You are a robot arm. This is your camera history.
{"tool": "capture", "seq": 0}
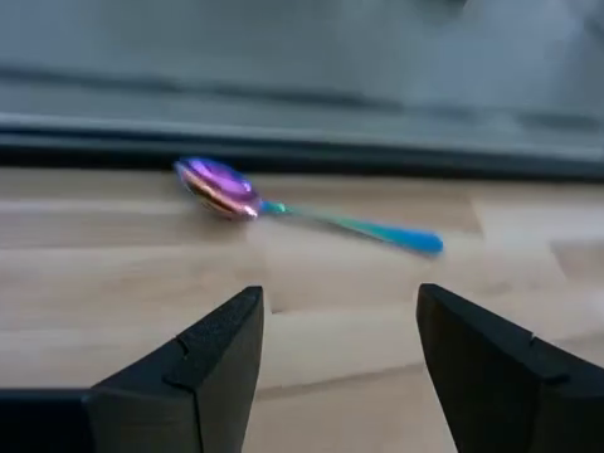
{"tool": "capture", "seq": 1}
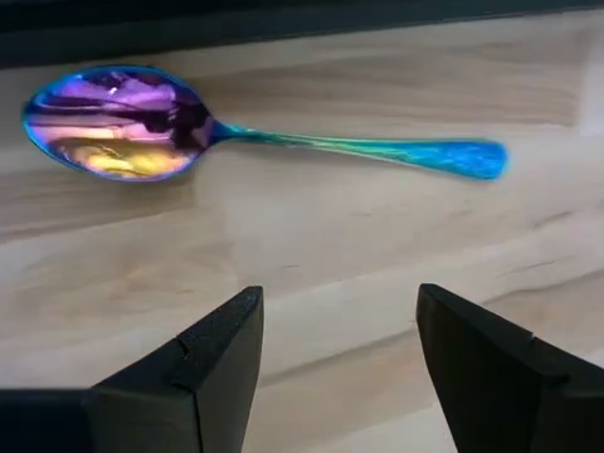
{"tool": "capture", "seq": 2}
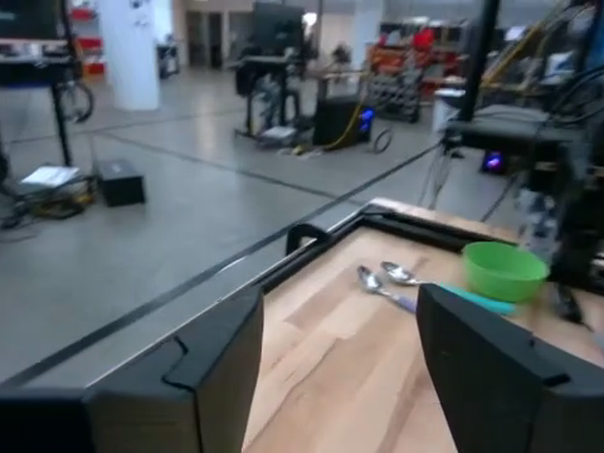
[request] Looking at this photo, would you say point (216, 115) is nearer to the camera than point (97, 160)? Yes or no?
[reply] No
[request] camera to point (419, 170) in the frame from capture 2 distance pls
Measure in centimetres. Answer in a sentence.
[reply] The camera is separated from point (419, 170) in the frame from capture 2 by 444.2 cm.
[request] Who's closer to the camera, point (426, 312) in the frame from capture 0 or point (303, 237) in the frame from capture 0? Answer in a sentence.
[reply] Of point (426, 312) in the frame from capture 0 and point (303, 237) in the frame from capture 0, the shallower in depth is point (426, 312) in the frame from capture 0.
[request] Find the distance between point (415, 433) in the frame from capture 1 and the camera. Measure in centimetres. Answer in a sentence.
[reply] Measured from the camera, point (415, 433) in the frame from capture 1 is 21.5 cm away.
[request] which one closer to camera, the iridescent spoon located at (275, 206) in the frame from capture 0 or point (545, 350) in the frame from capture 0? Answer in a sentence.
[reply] Comparing how far the iridescent spoon located at (275, 206) in the frame from capture 0 and point (545, 350) in the frame from capture 0 are from the camera, the nearer is point (545, 350) in the frame from capture 0.
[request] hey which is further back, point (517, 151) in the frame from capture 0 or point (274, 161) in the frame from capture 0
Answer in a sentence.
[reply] Comparing point (274, 161) in the frame from capture 0 and point (517, 151) in the frame from capture 0, the more distant object is point (517, 151) in the frame from capture 0.
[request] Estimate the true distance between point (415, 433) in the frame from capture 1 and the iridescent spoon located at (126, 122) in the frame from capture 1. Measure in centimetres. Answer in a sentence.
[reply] The actual distance between point (415, 433) in the frame from capture 1 and the iridescent spoon located at (126, 122) in the frame from capture 1 is close to 20.4 cm.
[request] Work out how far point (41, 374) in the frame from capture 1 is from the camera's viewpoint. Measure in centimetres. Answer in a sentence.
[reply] Point (41, 374) in the frame from capture 1 lies at roughly 15.4 cm from the camera.
